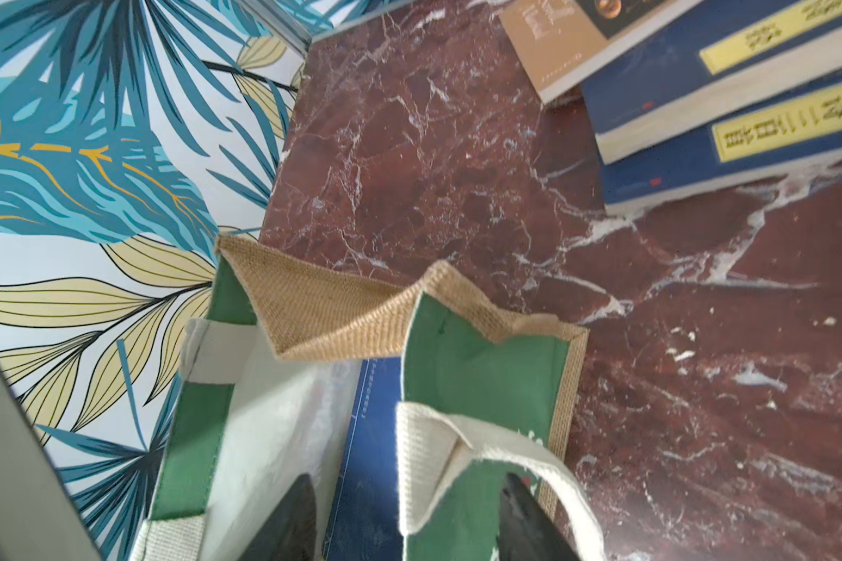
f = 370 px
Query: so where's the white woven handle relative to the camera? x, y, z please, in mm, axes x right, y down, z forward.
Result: 14, 53, 129
